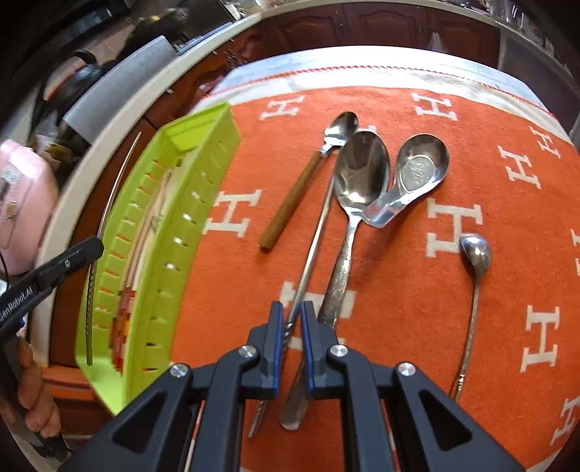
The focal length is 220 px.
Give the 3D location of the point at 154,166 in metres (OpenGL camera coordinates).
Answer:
(-0.169, 0.105, -0.224)

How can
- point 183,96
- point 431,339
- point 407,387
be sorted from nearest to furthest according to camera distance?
point 407,387 < point 431,339 < point 183,96

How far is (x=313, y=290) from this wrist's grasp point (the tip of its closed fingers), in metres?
0.018

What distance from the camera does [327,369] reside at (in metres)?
0.073

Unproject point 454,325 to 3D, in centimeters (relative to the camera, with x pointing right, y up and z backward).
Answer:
(9.5, -4.4, -9.8)

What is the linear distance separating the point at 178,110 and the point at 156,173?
29.1 cm

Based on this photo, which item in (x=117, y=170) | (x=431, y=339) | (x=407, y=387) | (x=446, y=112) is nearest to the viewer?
(x=407, y=387)

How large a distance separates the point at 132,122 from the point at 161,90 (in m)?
0.104

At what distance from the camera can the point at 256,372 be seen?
69 millimetres

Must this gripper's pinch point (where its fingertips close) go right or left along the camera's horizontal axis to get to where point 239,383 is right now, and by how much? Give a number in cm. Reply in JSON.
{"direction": "left", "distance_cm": 1.7}

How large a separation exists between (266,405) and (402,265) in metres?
0.120

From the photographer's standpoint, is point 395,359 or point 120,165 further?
point 120,165

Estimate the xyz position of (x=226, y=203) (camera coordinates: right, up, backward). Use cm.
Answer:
(-5.7, 4.1, -18.7)

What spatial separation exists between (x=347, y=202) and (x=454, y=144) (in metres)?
0.123

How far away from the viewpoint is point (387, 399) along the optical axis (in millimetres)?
61

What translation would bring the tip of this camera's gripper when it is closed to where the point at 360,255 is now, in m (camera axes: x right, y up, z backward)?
(0.042, 0.034, -0.005)

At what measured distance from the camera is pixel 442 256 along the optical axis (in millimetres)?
116

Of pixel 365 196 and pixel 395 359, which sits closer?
pixel 395 359

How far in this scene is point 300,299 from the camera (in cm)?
13.4

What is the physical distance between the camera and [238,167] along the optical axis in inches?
7.94

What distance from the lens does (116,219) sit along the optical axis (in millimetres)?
185

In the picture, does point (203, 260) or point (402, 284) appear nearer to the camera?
point (402, 284)

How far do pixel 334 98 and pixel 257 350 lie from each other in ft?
0.834

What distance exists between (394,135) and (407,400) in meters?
0.191

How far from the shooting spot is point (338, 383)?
0.218 feet

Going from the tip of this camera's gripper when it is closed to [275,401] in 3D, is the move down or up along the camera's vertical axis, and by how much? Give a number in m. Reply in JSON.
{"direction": "down", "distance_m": 0.056}

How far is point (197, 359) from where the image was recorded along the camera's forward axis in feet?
0.456
